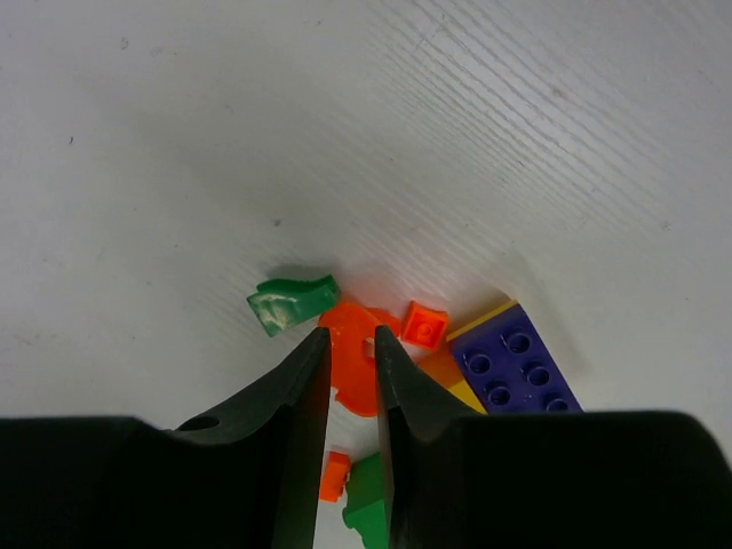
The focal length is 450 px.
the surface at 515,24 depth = 16 centimeters
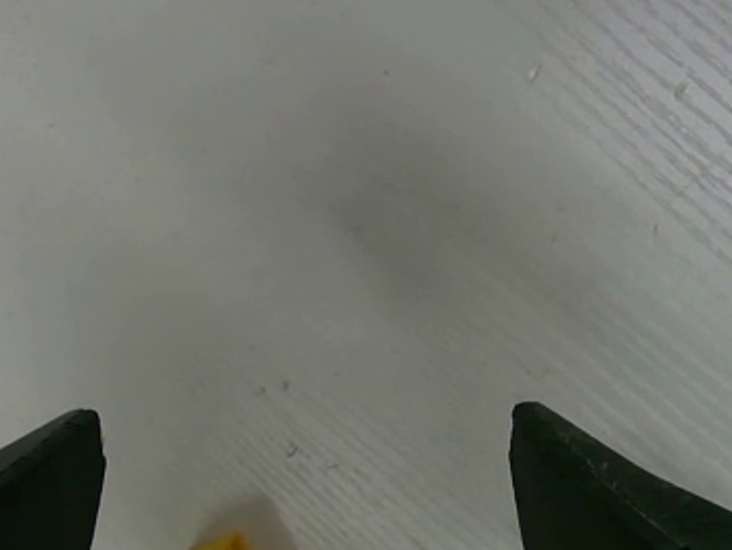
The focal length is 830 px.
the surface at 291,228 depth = 22 centimeters
